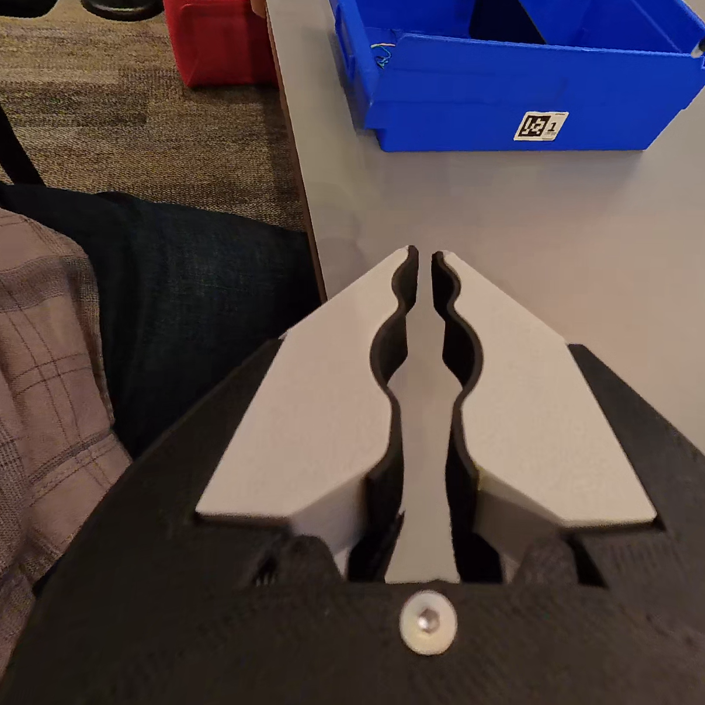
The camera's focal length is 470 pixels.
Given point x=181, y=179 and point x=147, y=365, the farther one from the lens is point x=181, y=179.
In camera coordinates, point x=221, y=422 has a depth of 0.08 metres.
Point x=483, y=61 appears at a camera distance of 0.29 metres.
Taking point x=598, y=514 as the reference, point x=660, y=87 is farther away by 0.26 metres.
